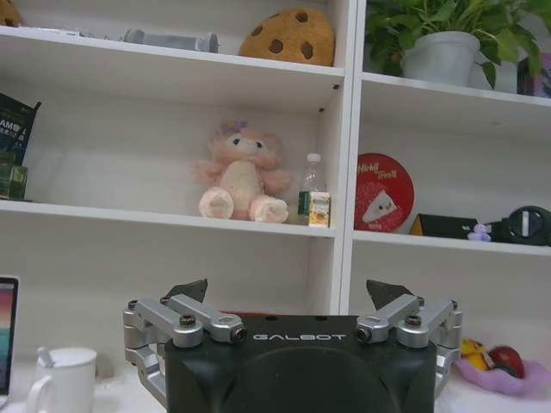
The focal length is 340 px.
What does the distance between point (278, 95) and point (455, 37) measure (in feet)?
1.39

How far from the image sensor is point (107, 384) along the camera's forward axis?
2.156 ft

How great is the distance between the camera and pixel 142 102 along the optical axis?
91.1cm

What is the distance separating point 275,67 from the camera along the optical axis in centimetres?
70.9

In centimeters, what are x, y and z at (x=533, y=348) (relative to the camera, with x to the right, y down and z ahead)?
(76.0, 40.3, 96.9)

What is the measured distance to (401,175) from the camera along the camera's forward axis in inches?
35.10

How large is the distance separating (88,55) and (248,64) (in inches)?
13.46

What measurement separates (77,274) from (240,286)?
41.9cm

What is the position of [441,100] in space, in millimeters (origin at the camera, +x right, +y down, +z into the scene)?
(400, -258, 788)

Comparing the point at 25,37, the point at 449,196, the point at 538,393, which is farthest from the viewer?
the point at 449,196

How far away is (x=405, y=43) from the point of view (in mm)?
760

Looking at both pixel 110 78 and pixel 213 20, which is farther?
pixel 213 20

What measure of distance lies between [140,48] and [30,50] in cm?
24.3

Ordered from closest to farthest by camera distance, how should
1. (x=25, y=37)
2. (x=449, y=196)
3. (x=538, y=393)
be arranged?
(x=25, y=37) < (x=538, y=393) < (x=449, y=196)

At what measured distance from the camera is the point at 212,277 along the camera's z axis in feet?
2.92

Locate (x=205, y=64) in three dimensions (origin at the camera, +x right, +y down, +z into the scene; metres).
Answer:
(-0.140, -0.308, 0.709)

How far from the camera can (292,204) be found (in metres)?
0.91

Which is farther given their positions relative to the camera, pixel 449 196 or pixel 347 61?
pixel 449 196

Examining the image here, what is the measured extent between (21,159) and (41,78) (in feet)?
0.70

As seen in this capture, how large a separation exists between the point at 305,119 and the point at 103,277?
68.9cm

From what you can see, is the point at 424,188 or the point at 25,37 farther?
the point at 424,188

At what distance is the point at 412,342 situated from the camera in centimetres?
11.8

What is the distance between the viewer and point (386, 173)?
88.8 cm
